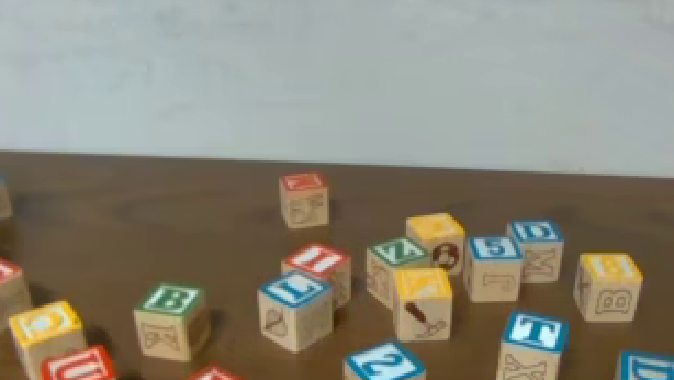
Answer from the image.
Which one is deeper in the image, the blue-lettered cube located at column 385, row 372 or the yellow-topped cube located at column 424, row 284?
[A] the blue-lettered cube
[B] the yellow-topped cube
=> [B]
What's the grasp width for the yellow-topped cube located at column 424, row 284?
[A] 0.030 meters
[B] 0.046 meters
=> [A]
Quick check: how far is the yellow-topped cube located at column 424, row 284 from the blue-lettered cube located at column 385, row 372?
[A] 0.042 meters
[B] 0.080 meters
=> [B]
